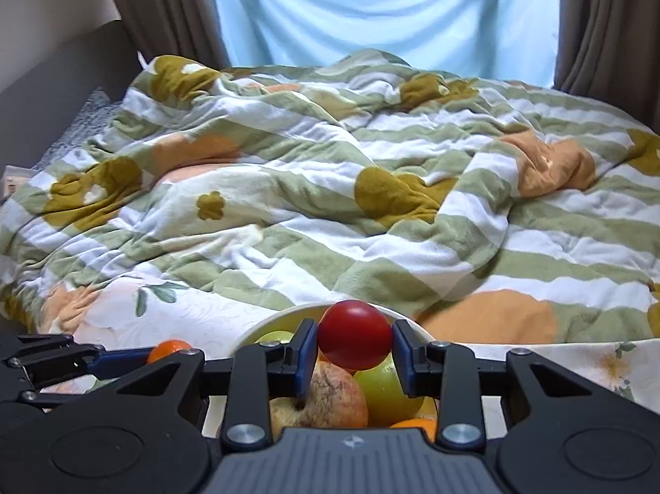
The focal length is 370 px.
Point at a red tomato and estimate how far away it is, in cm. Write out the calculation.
Position in the image: (353, 334)
Opposite edges: (340, 366), (370, 305)
Apparent size = √((370 − 340)² + (366 − 305)²) = 68 px
Actual size ≈ 2.5 cm
Depth = focal length × actual size ÷ apparent size = 370 × 2.5 ÷ 68 = 13.6 cm
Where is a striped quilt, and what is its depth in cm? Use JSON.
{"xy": [495, 212], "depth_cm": 59.5}
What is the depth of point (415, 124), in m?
0.845
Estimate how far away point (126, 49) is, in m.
1.188
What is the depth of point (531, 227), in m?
0.612
